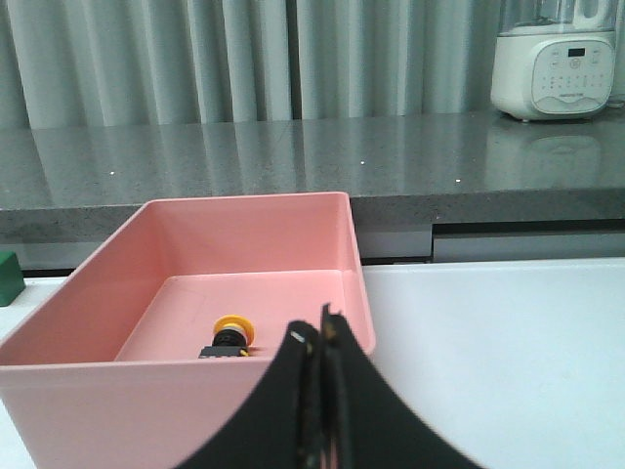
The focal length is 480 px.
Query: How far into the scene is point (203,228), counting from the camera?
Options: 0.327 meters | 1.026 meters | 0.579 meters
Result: 0.579 meters
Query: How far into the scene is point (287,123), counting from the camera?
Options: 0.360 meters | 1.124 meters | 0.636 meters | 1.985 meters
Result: 1.124 meters
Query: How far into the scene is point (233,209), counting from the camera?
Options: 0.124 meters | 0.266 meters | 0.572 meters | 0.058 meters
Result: 0.572 meters
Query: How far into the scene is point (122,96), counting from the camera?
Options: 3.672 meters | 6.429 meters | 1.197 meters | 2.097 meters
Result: 1.197 meters
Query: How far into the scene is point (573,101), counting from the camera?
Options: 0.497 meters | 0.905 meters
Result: 0.905 meters
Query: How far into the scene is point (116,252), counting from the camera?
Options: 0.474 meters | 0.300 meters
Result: 0.474 meters
